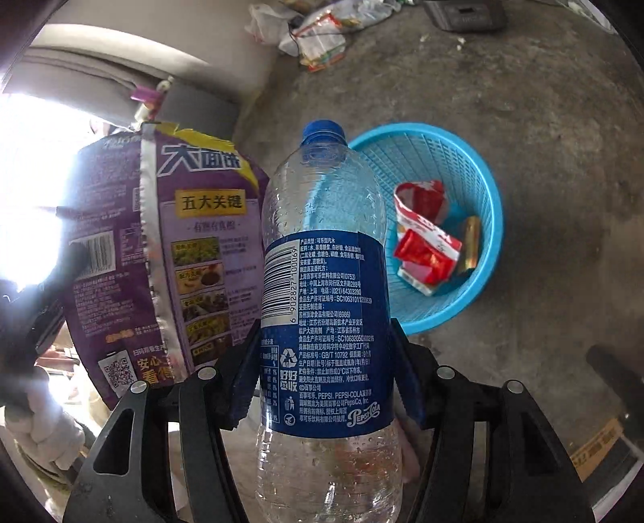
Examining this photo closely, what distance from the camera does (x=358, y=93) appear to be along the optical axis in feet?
1.817

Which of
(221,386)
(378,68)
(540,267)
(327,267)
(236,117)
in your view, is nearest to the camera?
(221,386)

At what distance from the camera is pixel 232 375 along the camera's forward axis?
76mm

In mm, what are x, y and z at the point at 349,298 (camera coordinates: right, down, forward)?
(7, 12, 89)

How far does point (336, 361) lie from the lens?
0.080m

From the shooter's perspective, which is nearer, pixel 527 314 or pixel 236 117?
pixel 527 314

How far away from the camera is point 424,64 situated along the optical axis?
435mm

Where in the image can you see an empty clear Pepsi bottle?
(324, 290)

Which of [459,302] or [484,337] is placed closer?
[459,302]

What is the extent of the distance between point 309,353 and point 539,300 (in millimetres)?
388

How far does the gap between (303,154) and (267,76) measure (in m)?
1.197

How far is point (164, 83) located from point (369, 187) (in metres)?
1.235

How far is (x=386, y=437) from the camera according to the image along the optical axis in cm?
7.7

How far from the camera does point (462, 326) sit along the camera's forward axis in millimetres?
357

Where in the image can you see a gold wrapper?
(469, 246)

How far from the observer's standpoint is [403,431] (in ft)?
1.256

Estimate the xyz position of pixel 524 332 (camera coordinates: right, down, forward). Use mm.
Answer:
(304, 107, 289)

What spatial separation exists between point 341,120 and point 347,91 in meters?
0.114

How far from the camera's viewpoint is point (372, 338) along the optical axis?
0.088 metres
